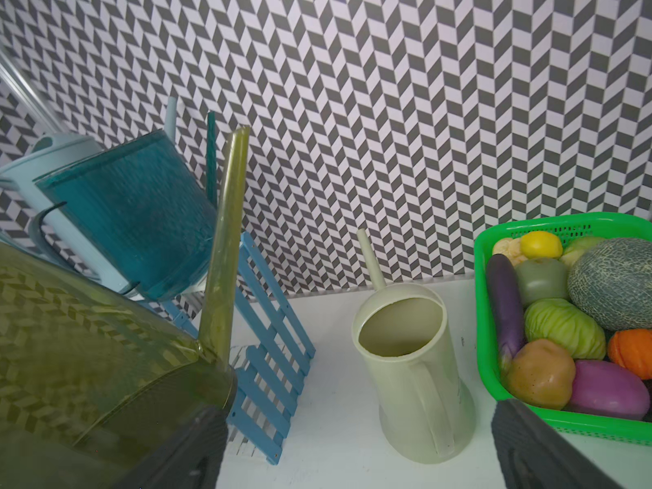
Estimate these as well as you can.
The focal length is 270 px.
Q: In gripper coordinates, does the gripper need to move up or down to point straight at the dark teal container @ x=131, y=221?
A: Down
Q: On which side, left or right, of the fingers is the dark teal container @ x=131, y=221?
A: Left
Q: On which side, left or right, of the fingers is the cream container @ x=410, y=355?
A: Right
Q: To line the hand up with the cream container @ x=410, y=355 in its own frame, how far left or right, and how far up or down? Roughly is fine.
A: 7 centimetres right / 12 centimetres down
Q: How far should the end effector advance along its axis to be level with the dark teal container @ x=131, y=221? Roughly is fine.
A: 28 centimetres
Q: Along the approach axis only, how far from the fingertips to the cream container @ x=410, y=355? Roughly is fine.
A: 15 centimetres
